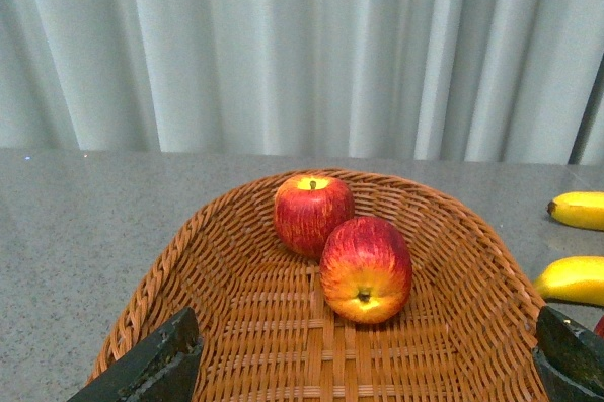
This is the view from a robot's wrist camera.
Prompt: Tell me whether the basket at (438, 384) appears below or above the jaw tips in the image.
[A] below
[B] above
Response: A

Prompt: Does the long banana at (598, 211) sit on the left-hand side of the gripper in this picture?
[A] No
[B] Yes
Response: A

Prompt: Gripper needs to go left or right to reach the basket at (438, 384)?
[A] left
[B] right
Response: B

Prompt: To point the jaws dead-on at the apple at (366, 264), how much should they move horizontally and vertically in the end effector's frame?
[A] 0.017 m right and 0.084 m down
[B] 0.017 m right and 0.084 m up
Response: A

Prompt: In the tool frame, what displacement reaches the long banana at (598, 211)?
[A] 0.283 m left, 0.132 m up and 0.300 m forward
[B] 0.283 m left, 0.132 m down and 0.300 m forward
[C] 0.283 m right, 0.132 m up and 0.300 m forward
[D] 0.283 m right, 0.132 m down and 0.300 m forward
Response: D

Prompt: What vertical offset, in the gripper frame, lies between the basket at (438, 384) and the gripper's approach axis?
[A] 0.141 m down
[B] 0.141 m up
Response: A

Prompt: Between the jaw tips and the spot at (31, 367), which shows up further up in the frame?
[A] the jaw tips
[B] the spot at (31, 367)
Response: A

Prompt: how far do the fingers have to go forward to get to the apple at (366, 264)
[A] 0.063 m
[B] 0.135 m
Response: B

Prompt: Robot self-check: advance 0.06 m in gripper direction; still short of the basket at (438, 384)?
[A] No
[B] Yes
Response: B

